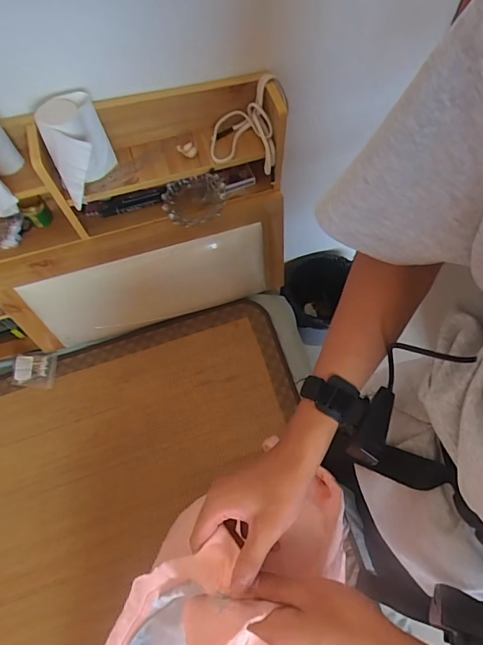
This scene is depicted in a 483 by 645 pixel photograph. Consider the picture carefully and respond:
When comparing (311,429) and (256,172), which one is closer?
(311,429)

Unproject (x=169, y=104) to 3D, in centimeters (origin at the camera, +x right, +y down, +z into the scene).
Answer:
(-12.6, -38.1, 71.0)

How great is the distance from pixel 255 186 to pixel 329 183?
36.7cm

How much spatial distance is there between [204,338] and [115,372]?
0.778 feet

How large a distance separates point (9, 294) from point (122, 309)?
235mm

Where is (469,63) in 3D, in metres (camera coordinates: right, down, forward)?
(0.120, -0.136, 0.213)

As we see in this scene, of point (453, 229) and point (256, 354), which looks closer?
point (453, 229)

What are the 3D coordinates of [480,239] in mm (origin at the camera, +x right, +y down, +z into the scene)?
(166, -58, 281)

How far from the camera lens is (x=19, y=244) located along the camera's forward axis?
808mm

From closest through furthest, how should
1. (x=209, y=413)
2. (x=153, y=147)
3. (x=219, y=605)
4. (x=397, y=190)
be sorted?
(x=397, y=190), (x=219, y=605), (x=153, y=147), (x=209, y=413)

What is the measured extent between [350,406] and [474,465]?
113mm

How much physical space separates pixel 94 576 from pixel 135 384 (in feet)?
1.356

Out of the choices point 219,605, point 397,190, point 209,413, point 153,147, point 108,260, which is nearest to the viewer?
point 397,190

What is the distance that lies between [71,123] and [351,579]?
0.996 metres

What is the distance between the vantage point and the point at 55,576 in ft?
2.801

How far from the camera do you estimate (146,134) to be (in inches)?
29.40

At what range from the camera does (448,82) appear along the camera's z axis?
8.94 inches

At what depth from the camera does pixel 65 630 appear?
32.09 inches

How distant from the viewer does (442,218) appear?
0.301 meters

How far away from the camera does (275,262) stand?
1.030 m

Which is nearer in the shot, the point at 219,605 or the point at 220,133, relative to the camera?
the point at 219,605

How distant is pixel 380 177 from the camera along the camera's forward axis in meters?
0.292

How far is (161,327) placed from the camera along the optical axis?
3.447 feet
